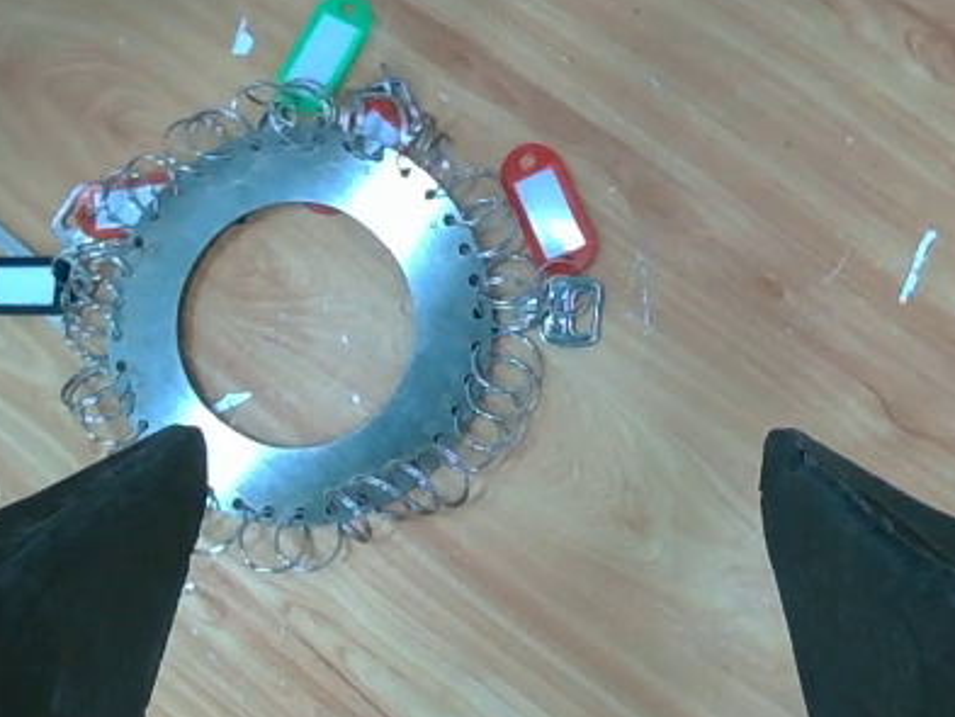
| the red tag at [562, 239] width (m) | 0.02 |
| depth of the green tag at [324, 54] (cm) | 34 |
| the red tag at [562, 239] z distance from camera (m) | 0.33 |
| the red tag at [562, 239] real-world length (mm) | 49 |
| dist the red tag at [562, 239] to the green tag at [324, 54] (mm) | 111 |
